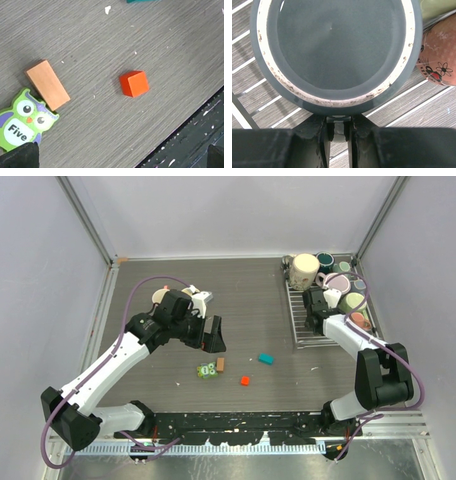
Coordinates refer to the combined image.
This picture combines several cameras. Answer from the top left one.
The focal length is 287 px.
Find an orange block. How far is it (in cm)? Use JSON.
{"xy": [134, 84], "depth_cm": 34.5}
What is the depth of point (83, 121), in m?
0.350
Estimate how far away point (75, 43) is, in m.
0.329
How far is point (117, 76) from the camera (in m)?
0.360
